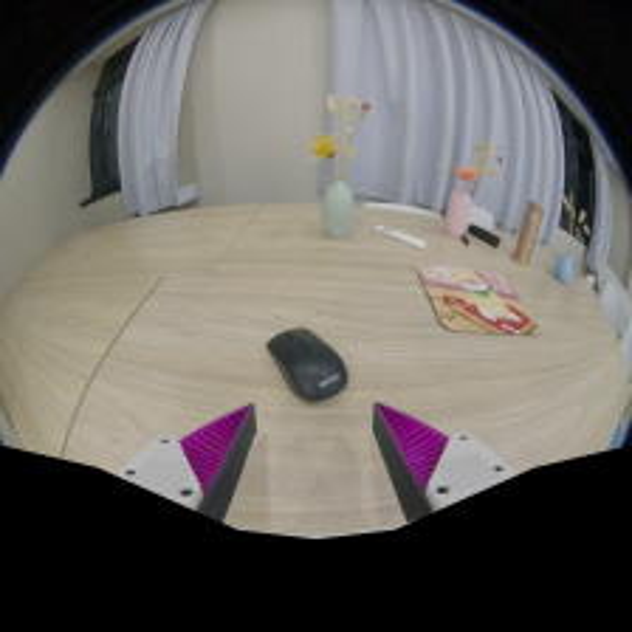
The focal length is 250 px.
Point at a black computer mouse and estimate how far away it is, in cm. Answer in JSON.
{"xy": [306, 362], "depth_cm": 24.4}
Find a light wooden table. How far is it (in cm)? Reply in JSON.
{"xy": [142, 325], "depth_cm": 31.6}
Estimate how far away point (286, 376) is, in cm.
25.1
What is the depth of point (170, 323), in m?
0.324
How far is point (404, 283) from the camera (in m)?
0.421
